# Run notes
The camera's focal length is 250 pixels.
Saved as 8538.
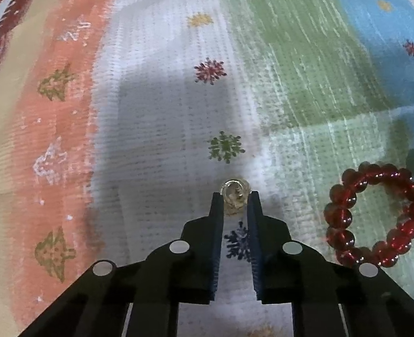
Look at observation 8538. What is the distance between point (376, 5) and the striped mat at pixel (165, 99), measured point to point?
0.234m.
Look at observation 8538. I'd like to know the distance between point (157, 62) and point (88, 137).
0.075m.
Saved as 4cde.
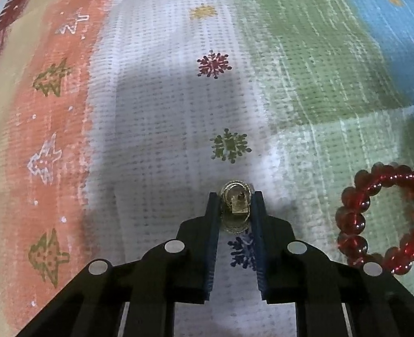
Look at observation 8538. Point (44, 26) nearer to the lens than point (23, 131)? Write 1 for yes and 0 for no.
0
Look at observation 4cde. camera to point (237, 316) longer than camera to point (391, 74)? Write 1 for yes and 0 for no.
0
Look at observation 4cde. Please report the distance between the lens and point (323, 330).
0.046m.
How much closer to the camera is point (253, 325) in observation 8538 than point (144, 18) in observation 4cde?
0.058m.
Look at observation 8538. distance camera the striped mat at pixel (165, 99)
0.163m.
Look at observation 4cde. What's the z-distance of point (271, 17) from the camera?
0.162m.
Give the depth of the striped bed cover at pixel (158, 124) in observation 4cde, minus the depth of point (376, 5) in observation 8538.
-0.024m.
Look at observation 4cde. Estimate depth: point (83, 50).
0.174m.
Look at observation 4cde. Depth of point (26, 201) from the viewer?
0.145m.
